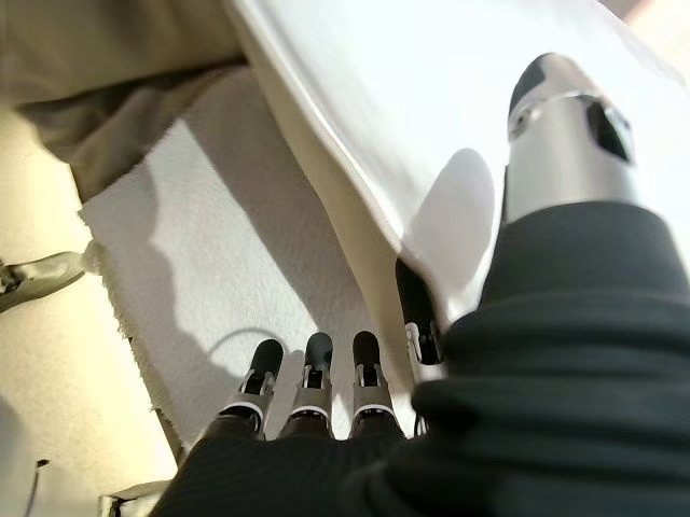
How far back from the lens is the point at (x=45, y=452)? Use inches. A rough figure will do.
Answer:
17 inches from the camera.
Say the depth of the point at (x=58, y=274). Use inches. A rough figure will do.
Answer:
Roughly 21 inches.
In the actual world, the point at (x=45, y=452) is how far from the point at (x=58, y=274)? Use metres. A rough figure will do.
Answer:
My estimate is 0.26 metres.
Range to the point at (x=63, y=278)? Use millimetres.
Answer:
It's 539 millimetres away.
